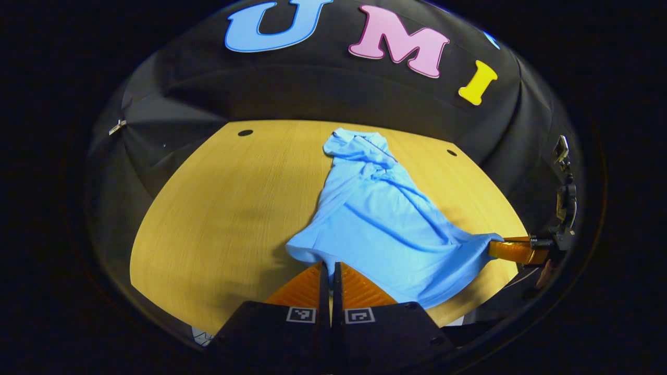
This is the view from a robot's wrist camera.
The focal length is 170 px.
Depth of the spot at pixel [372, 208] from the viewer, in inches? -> Approximately 11.2 inches.
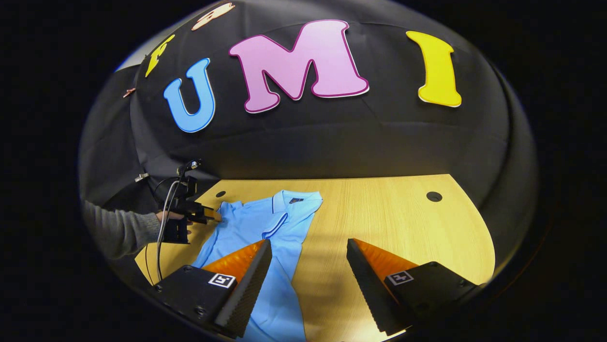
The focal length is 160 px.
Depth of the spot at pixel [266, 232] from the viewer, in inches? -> Approximately 14.4 inches.
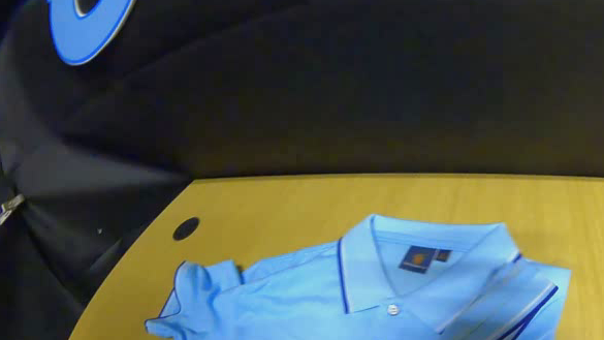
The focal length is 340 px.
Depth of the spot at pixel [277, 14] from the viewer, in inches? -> Approximately 10.7 inches.
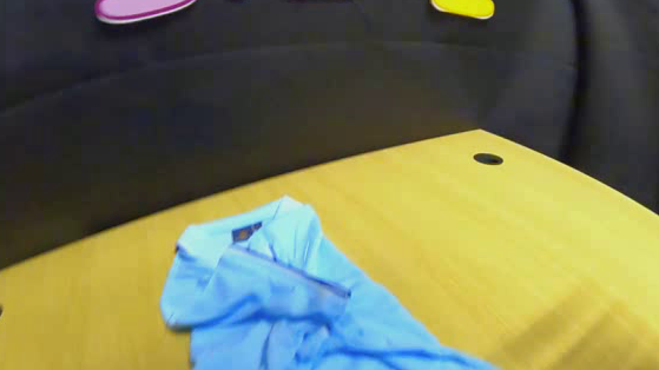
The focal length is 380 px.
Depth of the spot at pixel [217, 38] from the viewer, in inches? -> Approximately 17.2 inches.
